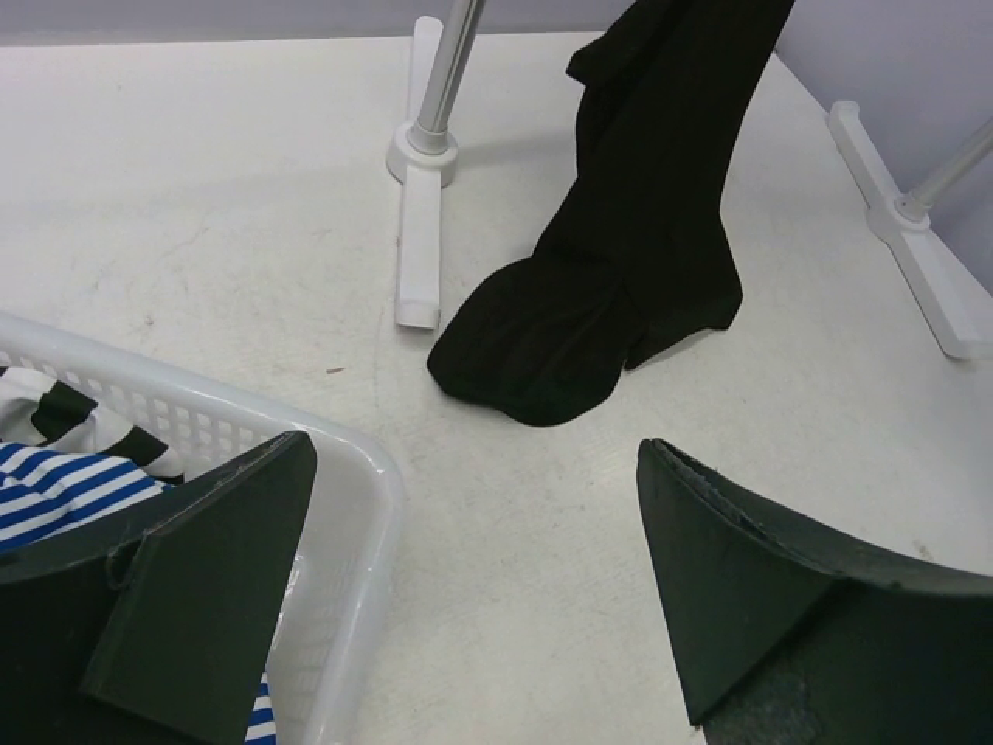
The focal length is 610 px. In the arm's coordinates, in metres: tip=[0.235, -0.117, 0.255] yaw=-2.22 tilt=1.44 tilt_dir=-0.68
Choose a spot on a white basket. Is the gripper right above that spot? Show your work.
White basket: at (329, 629)
Going straight down, the gripper lands at: (397, 579)
Error right in the image ~ -0.025 m
Error up in the image ~ -0.020 m
Image right, in the arm's axes = (cos(yaw), sin(yaw)) = (cos(-2.22), sin(-2.22)) = (-0.605, -0.797)
Image up, in the arm's axes = (-sin(yaw), cos(yaw)) = (0.797, -0.605)
Move = error right * image right + error up * image up = -0.025 * (-0.605, -0.797) + (-0.020) * (0.797, -0.605) = (-0.001, 0.032) m
Target = tip + move = (0.235, -0.117) + (-0.001, 0.032) = (0.234, -0.085) m
Distance to move = sqrt((-0.001)**2 + 0.032**2) = 0.032 m
Lined up (within 0.02 m)? 0.032 >= 0.02, so no
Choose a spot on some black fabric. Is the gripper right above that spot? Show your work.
Black fabric: at (629, 272)
Going straight down, the gripper lands at: (397, 579)
Error right in the image ~ 0.168 m
Error up in the image ~ 0.268 m
Image right, in the arm's axes = (cos(yaw), sin(yaw)) = (cos(-2.22), sin(-2.22)) = (-0.605, -0.797)
Image up, in the arm's axes = (-sin(yaw), cos(yaw)) = (0.797, -0.605)
Move = error right * image right + error up * image up = 0.168 * (-0.605, -0.797) + 0.268 * (0.797, -0.605) = (0.112, -0.296) m
Target = tip + move = (0.235, -0.117) + (0.112, -0.296) = (0.347, -0.413) m
Distance to move = sqrt(0.112**2 + (-0.296)**2) = 0.316 m
Lined up (within 0.02 m)? 0.316 >= 0.02, so no
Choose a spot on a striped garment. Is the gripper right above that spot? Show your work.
Striped garment: at (53, 492)
Going straight down, the gripper lands at: (397, 579)
Error right in the image ~ -0.144 m
Error up in the image ~ 0.023 m
Image right, in the arm's axes = (cos(yaw), sin(yaw)) = (cos(-2.22), sin(-2.22)) = (-0.605, -0.797)
Image up, in the arm's axes = (-sin(yaw), cos(yaw)) = (0.797, -0.605)
Move = error right * image right + error up * image up = -0.144 * (-0.605, -0.797) + 0.023 * (0.797, -0.605) = (0.105, 0.101) m
Target = tip + move = (0.235, -0.117) + (0.105, 0.101) = (0.340, -0.016) m
Distance to move = sqrt(0.105**2 + 0.101**2) = 0.146 m
Lined up (within 0.02 m)? 0.146 >= 0.02, so no
